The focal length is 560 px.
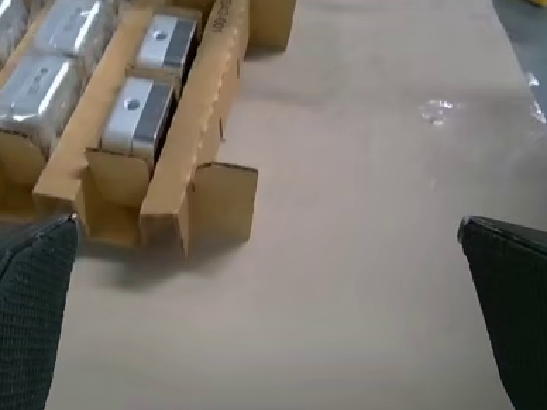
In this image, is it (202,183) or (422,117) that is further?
(422,117)

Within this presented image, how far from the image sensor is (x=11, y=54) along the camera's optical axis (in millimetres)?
252

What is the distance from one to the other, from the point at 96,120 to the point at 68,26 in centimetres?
5.6

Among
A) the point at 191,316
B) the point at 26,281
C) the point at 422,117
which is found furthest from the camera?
the point at 422,117

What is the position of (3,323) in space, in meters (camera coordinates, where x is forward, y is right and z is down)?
(0.067, -0.034, 0.015)

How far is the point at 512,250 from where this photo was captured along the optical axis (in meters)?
0.089

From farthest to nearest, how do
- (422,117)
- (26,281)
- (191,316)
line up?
(422,117)
(191,316)
(26,281)

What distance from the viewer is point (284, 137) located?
278 mm

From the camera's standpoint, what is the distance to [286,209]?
0.250 m

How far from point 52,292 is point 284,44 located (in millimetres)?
258

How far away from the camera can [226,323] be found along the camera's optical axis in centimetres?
21.3

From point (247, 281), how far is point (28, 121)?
11.0 cm

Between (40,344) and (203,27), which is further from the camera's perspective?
(203,27)

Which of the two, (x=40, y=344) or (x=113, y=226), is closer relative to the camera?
(x=40, y=344)

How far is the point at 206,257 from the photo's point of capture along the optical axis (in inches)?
9.14

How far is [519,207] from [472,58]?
4.35 inches

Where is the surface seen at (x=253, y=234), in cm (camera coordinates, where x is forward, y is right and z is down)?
(24.0, -0.9, 1.3)

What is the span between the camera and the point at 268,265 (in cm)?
23.1

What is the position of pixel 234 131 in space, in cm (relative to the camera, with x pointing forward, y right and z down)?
(27.6, -2.0, -3.7)

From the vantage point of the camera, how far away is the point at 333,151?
0.898ft

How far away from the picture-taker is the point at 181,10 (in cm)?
27.3

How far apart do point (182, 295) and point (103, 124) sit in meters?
0.079

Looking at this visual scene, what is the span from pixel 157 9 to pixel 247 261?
0.140 m
